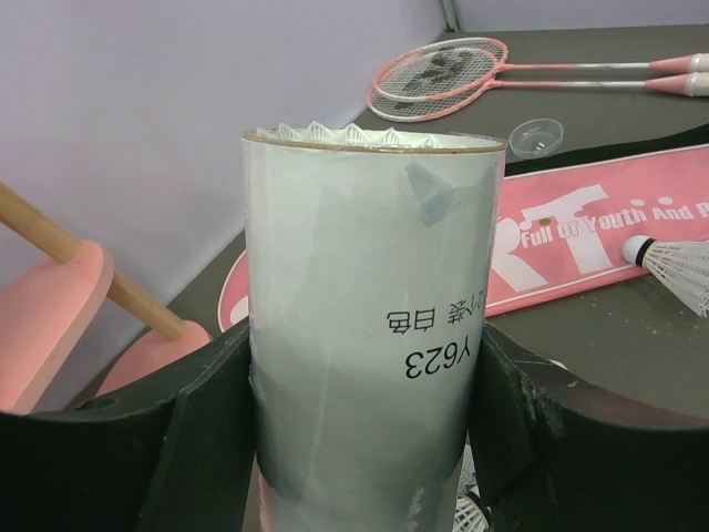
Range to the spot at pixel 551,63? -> Maybe 64.4 centimeters.
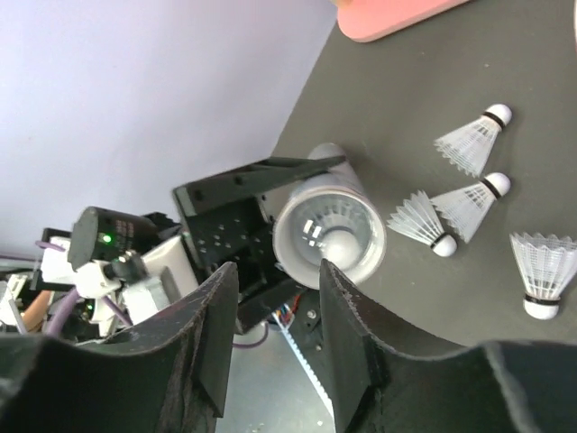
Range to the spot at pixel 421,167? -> Maybe 47.7 centimeters.
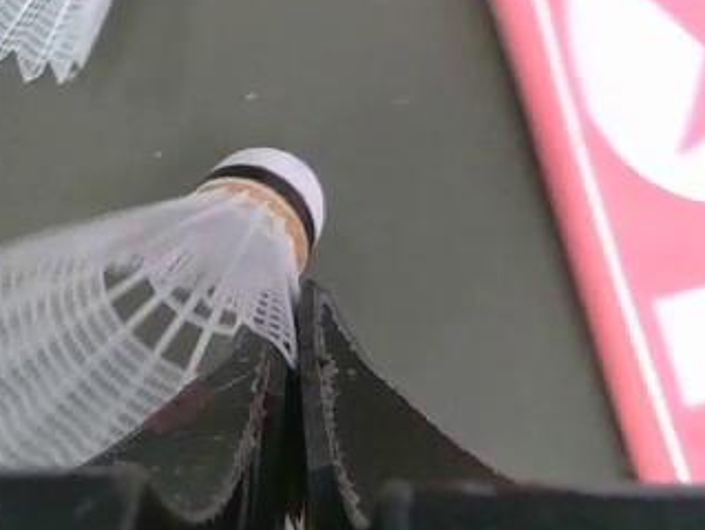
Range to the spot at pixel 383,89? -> Maybe 22.3 centimeters.
